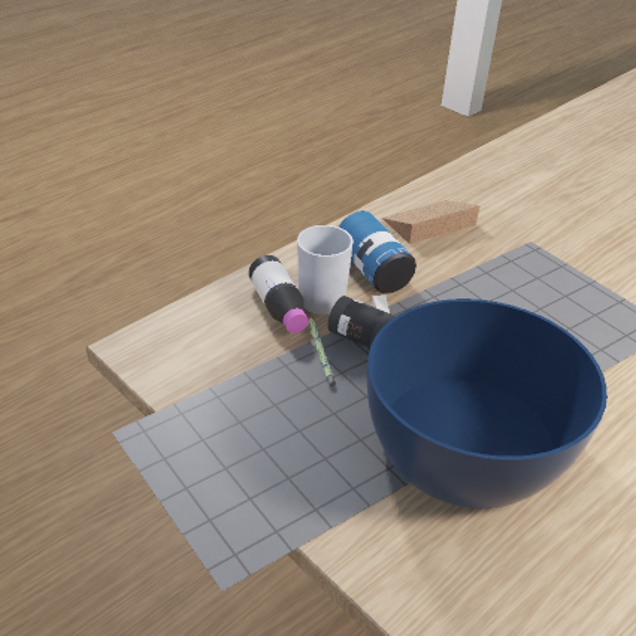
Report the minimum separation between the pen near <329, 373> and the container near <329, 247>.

About 1.2 cm

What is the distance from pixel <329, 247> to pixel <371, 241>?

About 6.2 cm

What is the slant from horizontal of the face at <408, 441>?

About 87 deg

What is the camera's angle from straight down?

About 51 deg

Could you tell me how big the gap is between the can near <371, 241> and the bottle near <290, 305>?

About 9.8 cm

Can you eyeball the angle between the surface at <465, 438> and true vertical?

About 90 deg

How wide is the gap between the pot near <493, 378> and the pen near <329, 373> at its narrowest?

About 6.5 cm

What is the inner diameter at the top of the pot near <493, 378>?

About 23.1 cm

